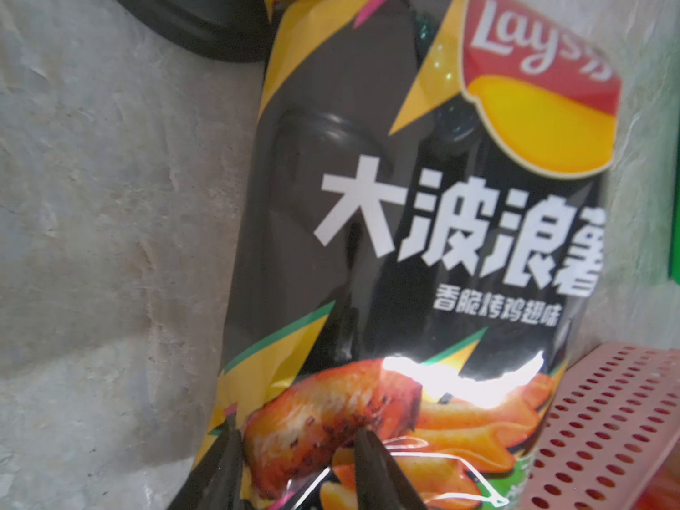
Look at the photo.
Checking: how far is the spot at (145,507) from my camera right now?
The camera is 11.3 centimetres from the spot at (145,507).
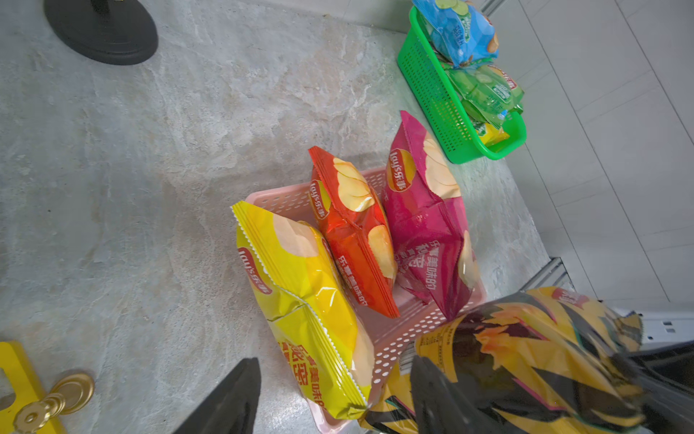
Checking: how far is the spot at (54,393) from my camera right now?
The camera is 19.7 centimetres from the spot at (54,393).
